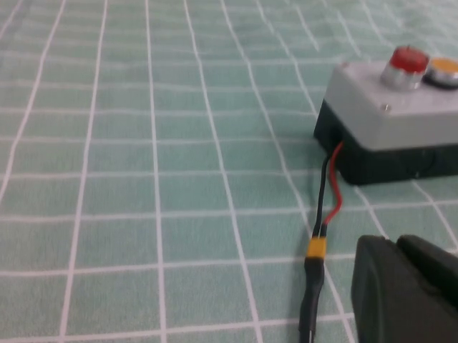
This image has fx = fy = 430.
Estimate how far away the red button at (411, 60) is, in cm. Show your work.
Real span ≈ 2.3 cm
Edges: (393, 53), (426, 66)
Span in the image = √((426 - 393)² + (66 - 53)²) = 35 px
Depth = focal length · real span / span in the image = 430 · 2.3 / 35 = 28.3 cm
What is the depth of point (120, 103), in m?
0.365
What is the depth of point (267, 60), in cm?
45.0
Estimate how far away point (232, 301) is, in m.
0.236
